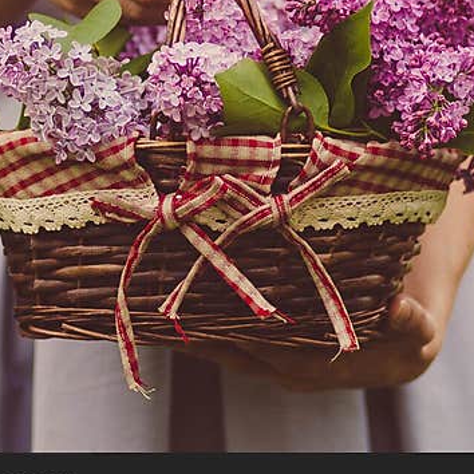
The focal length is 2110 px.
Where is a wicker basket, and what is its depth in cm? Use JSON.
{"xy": [267, 256], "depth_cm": 128.2}
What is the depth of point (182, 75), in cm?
125.4
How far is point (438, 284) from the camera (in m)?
1.48
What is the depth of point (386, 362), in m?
1.44
